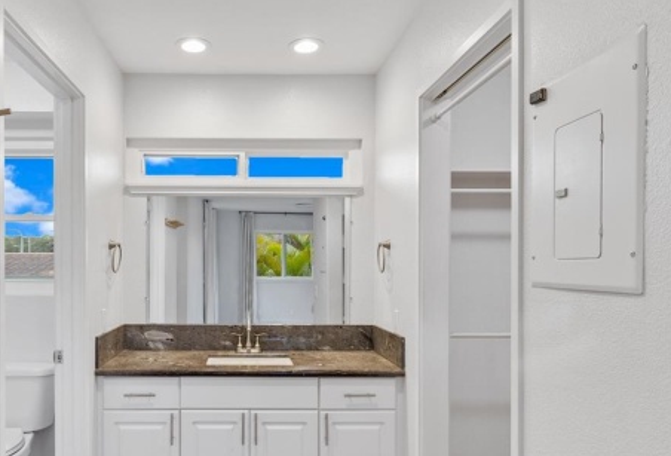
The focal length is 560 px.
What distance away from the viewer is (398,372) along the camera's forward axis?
278 centimetres

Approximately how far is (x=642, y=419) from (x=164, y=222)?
2.71 meters

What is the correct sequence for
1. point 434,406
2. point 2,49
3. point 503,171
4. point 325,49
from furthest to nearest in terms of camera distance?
1. point 503,171
2. point 325,49
3. point 434,406
4. point 2,49

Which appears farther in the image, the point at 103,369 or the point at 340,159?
the point at 340,159

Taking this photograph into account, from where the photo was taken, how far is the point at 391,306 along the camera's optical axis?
3007mm

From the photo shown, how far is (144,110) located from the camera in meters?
3.24

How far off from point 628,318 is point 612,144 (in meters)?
0.36

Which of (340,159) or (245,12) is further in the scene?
(340,159)

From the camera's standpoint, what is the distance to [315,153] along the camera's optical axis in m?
3.45

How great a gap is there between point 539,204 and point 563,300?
0.27m

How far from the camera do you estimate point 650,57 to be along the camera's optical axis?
1203 millimetres

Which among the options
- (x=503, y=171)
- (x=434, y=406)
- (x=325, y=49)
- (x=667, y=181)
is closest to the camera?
(x=667, y=181)

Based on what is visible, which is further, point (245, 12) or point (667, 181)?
point (245, 12)

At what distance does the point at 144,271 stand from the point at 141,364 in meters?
0.70

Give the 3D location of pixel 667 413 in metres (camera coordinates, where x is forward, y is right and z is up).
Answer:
(1.09, 0.59, -0.34)

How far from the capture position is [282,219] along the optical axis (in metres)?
3.44

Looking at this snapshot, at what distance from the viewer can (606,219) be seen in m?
1.28

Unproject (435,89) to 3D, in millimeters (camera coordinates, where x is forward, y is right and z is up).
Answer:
(2469, 387, 557)

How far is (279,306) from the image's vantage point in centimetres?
338

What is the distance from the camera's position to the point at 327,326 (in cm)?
340

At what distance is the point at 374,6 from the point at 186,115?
50.9 inches

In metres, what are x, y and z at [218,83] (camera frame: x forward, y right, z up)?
(3.32, -0.71, 0.84)

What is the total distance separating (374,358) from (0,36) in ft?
7.78
